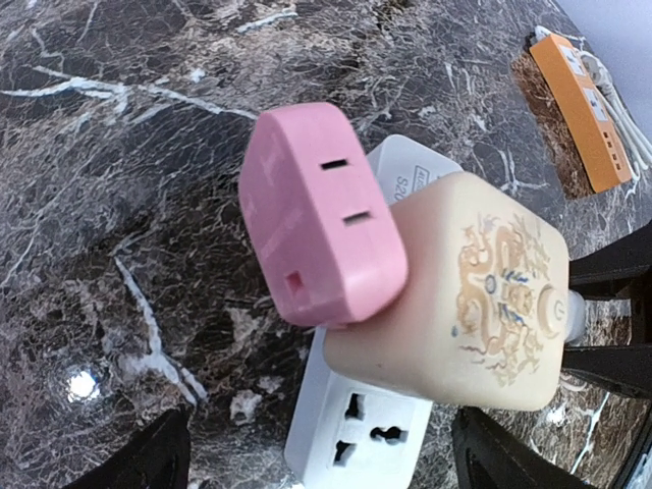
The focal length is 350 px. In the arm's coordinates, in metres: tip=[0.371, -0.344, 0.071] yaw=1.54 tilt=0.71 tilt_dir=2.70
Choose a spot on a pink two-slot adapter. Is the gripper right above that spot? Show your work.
Pink two-slot adapter: at (324, 236)
Going straight down, the gripper lands at: (284, 395)
Offset right in the picture ≈ -0.012 m (as if seen from straight overhead; perspective puts the point's pixel right of the landing spot)
Offset up in the picture ≈ 0.049 m
Picture right, in the arm's axes = (cos(yaw), sin(yaw)) = (cos(1.54), sin(1.54)) = (0.031, 1.000)
Picture up, in the arm's axes = (-sin(yaw), cos(yaw)) = (-1.000, 0.031)
Move = offset right · picture right + offset up · picture up = -0.012 · (0.031, 1.000) + 0.049 · (-1.000, 0.031) = (-0.049, -0.010) m
Goal = tip + move = (0.371, -0.344) + (-0.049, -0.010) = (0.322, -0.354) m
Length of the move = √((-0.049)² + (-0.010)²) = 0.050 m
Lined up (within 0.02 m)? 0.050 ≥ 0.02, so no
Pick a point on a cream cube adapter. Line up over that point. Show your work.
Cream cube adapter: at (472, 335)
Going straight down, the gripper lands at: (284, 395)
Offset right in the picture ≈ 0.020 m
Offset up in the picture ≈ 0.028 m
Picture right, in the arm's axes = (cos(yaw), sin(yaw)) = (cos(1.54), sin(1.54)) = (0.031, 1.000)
Picture up, in the arm's axes = (-sin(yaw), cos(yaw)) = (-1.000, 0.031)
Move = offset right · picture right + offset up · picture up = 0.020 · (0.031, 1.000) + 0.028 · (-1.000, 0.031) = (-0.027, 0.021) m
Goal = tip + move = (0.371, -0.344) + (-0.027, 0.021) = (0.344, -0.323) m
Length of the move = √((-0.027)² + 0.021²) = 0.034 m
Lined up to begin with (within 0.02 m)? 0.034 ≥ 0.02, so no
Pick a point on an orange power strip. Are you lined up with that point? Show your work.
Orange power strip: at (589, 122)
Going straight down, the gripper lands at: (284, 395)
Offset right in the picture ≈ 0.266 m
Offset up in the picture ≈ 0.189 m
Picture right, in the arm's axes = (cos(yaw), sin(yaw)) = (cos(1.54), sin(1.54)) = (0.031, 1.000)
Picture up, in the arm's axes = (-sin(yaw), cos(yaw)) = (-1.000, 0.031)
Move = offset right · picture right + offset up · picture up = 0.266 · (0.031, 1.000) + 0.189 · (-1.000, 0.031) = (-0.181, 0.272) m
Goal = tip + move = (0.371, -0.344) + (-0.181, 0.272) = (0.190, -0.072) m
Length of the move = √((-0.181)² + 0.272²) = 0.327 m
Lined up (within 0.02 m)? 0.327 ≥ 0.02, so no
